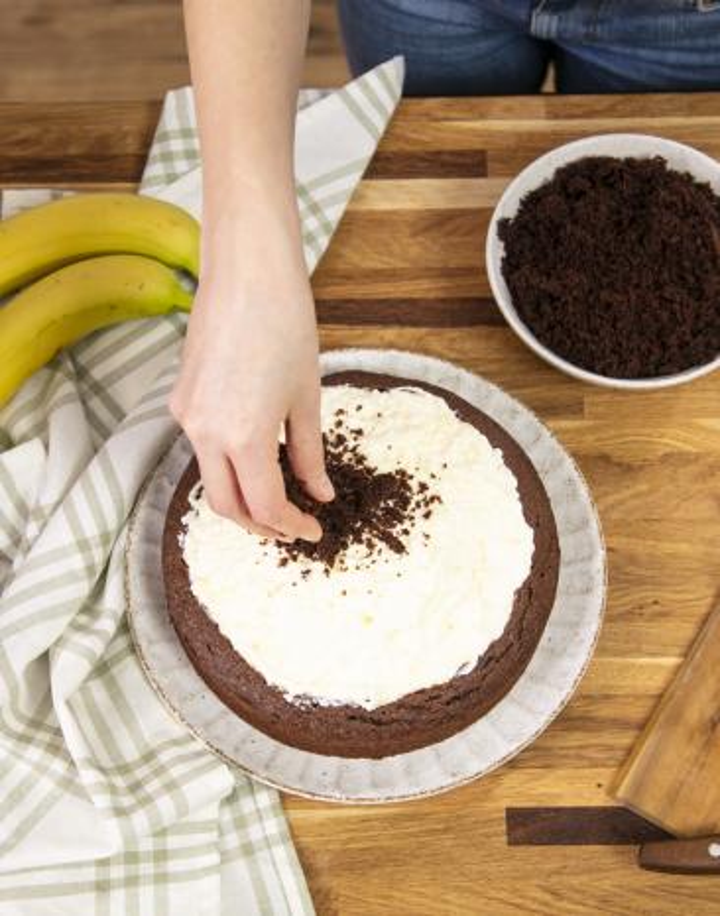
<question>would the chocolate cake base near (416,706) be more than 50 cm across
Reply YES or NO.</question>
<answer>NO</answer>
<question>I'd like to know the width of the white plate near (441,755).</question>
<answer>29.4 cm</answer>
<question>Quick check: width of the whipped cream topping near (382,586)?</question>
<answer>19.8 cm</answer>
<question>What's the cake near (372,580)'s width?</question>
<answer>23.9 cm</answer>
